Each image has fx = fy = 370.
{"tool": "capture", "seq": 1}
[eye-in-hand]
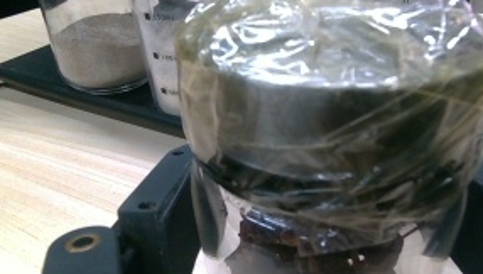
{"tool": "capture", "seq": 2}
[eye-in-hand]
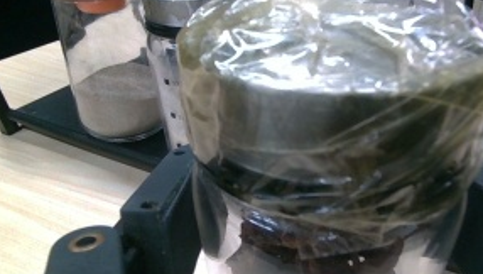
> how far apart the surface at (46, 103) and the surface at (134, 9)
The segment joining the surface at (46, 103) and the surface at (134, 9) has a length of 14.2cm.
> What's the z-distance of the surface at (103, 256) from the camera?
Seen from the camera, the surface at (103, 256) lies at a depth of 6.5cm.
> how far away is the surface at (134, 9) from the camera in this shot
Along the camera's viewing axis, the surface at (134, 9) is 24.3cm out.
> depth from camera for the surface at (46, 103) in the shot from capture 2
Measured from the camera, the surface at (46, 103) in the shot from capture 2 is 33.2cm away.
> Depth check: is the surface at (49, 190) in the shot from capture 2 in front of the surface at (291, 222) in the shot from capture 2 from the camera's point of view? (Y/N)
N.
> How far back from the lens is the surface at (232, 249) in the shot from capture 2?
The z-distance from the camera to the surface at (232, 249) in the shot from capture 2 is 7.4cm.
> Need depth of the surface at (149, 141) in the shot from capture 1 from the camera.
As far as I can tell, the surface at (149, 141) in the shot from capture 1 is 24.0cm from the camera.
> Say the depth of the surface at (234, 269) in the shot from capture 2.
From where the picture was taken, the surface at (234, 269) in the shot from capture 2 is about 7.7cm away.
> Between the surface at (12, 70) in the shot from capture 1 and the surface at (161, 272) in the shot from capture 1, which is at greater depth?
Looking at the surface at (12, 70) in the shot from capture 1 and the surface at (161, 272) in the shot from capture 1, the one further back is the surface at (12, 70) in the shot from capture 1.
